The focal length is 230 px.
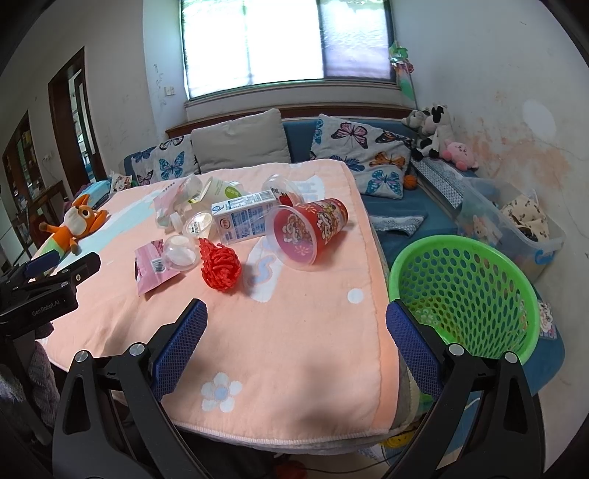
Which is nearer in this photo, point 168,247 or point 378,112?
point 168,247

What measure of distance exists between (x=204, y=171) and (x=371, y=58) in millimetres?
1804

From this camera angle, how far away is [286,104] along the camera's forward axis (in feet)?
5.711

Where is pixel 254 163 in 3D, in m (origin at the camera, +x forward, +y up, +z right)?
(1.259, 0.429, -0.244)

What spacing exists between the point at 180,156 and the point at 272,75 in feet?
3.901

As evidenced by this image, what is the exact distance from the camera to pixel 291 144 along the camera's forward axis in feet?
4.298

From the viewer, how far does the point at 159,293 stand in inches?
11.47

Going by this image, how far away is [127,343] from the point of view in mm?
215

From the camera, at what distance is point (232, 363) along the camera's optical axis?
0.678ft

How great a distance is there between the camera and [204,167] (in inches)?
52.42

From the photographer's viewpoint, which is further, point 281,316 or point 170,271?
point 170,271

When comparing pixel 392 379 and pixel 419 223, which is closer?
pixel 392 379

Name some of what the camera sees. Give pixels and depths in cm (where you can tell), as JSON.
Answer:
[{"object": "green basket", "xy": [460, 295], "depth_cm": 36.5}, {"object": "red netting", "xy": [220, 264], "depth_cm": 27.3}, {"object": "clear storage bin", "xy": [515, 225]}]

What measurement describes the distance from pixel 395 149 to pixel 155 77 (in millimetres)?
1897

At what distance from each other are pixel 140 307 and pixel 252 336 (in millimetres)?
186

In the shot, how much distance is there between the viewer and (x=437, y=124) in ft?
3.288

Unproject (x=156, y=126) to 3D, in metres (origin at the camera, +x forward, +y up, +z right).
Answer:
(1.392, 0.881, -1.114)

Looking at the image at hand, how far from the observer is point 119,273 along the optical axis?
33.5 centimetres
